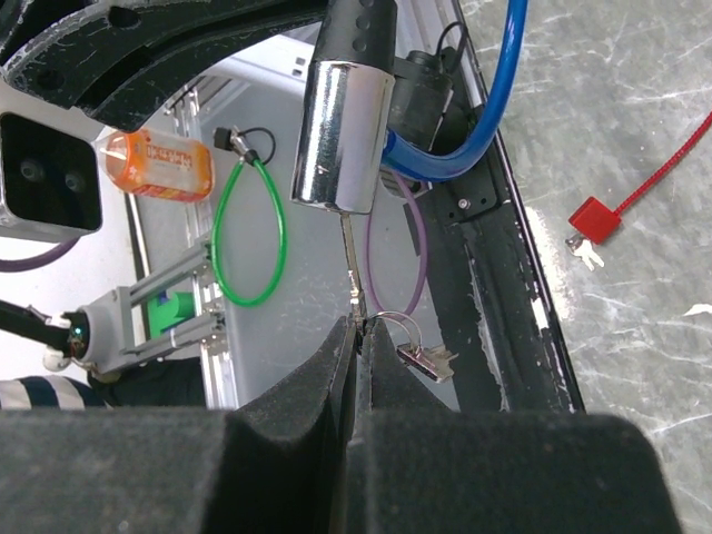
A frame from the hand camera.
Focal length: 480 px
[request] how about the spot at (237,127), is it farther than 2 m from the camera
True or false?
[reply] false
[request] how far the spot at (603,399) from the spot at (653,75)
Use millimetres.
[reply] about 295 mm
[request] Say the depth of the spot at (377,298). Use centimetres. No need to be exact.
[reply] about 59 cm
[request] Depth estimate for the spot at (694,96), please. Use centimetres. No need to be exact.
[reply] about 39 cm
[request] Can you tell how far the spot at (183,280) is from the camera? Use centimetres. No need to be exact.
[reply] about 89 cm
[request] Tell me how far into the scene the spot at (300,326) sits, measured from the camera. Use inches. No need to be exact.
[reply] about 27 in
